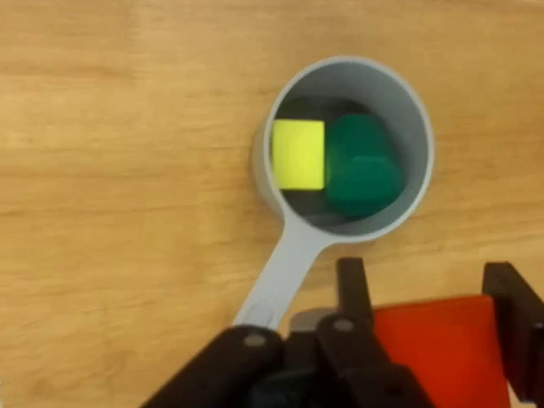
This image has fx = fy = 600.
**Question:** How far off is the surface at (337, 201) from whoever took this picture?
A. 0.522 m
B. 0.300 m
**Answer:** B. 0.300 m

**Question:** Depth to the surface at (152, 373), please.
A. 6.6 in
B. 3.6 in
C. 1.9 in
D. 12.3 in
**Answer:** D. 12.3 in

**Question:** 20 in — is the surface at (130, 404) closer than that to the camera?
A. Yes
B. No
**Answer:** A. Yes

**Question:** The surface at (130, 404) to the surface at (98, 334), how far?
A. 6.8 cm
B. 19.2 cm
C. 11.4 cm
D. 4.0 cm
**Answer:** D. 4.0 cm

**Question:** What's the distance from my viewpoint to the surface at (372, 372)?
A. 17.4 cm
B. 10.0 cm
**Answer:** B. 10.0 cm

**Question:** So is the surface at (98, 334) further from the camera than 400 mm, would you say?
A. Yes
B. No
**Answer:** B. No

